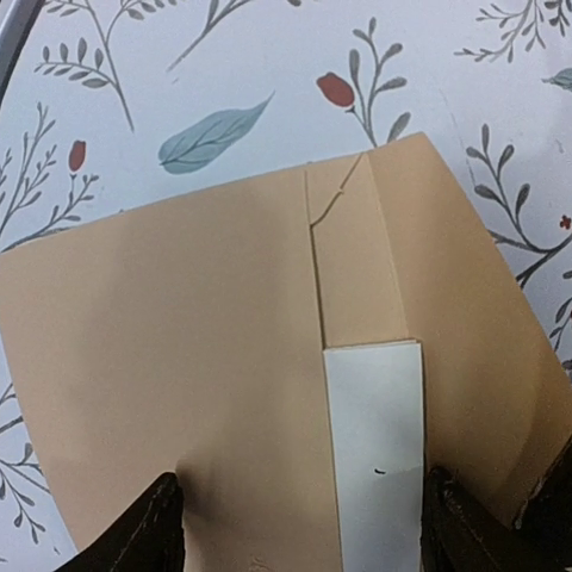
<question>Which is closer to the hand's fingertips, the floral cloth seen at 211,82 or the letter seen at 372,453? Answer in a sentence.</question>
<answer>Of the letter seen at 372,453 and the floral cloth seen at 211,82, the fingertips are closer to the letter.</answer>
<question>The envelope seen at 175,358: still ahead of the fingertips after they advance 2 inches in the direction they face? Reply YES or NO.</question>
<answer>NO</answer>
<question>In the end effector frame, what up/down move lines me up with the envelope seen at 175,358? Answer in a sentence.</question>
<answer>In the eye-in-hand camera, the up/down gap between the gripper's aim and the envelope seen at 175,358 is 1.2 inches up.</answer>
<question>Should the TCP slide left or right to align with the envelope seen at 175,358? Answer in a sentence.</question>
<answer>In this image, the envelope seen at 175,358 sits on the gripper's left.</answer>
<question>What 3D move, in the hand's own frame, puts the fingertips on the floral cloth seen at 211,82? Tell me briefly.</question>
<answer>Shift 0.9 inches left, 3.7 inches up and 1.7 inches forward.</answer>
